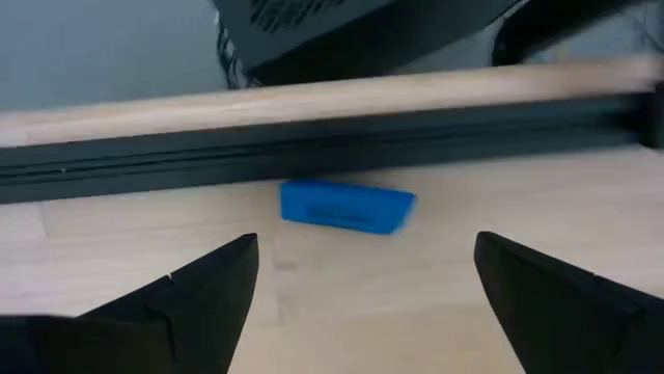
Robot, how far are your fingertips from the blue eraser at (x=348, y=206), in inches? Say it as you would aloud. One inch.
